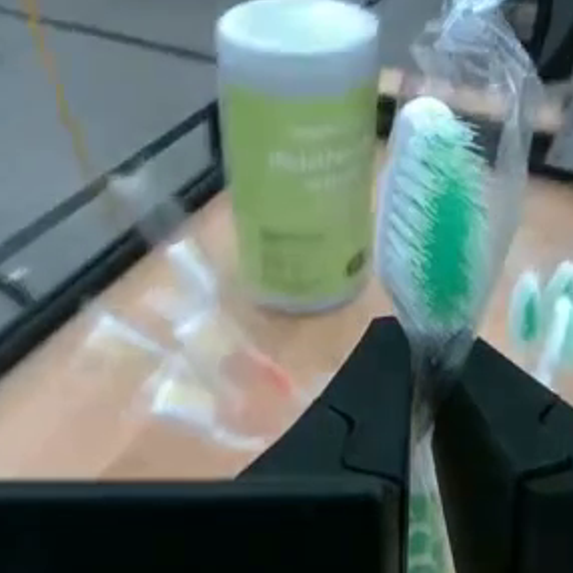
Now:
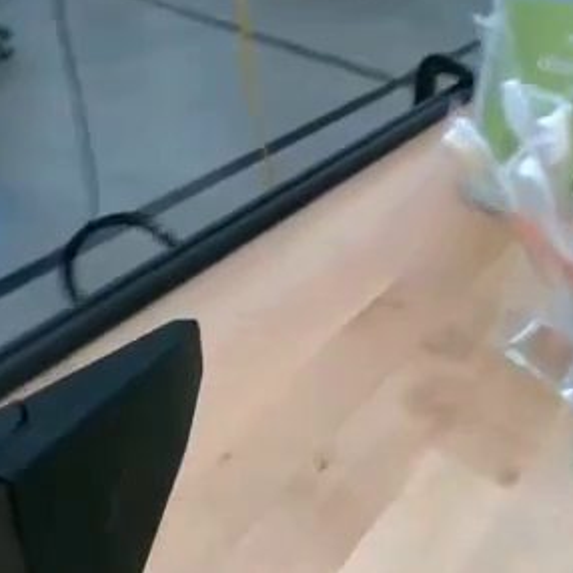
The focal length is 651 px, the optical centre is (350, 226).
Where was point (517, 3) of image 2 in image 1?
[237, 97]
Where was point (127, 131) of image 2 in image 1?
out of view
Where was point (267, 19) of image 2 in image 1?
[121, 15]
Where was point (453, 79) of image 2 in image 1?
hidden
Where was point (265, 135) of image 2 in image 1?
[126, 147]
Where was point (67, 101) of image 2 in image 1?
out of view
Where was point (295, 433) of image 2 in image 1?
out of view
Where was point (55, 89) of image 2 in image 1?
out of view
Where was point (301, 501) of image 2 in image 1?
out of view
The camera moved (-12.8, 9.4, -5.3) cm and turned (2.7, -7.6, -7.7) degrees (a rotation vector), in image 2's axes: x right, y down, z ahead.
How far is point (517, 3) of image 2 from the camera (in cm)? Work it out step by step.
Same point in image 1: (237, 97)
Lens distortion: small
Without the rotation = (237, 97) rotated by (-2.7, 7.6, 7.7) degrees = (341, 122)
Shift in x = 341 − 517 = -176 px
Pixels from centre = 341 − 350 = -9 px
Depth = (focal length × move right − pixels from centre × move ahead) ÷ shift = (651 × (-12.8) − (-9) × (-5.3)) ÷ (-176) = (-8332.8 − 47.7) ÷ (-176) = -8380.5 ÷ (-176) = 47.6 cm
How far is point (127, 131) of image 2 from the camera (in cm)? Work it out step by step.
Same point in image 1: out of view, so can't triangulate
Depth by eye ≈ 247.2 cm
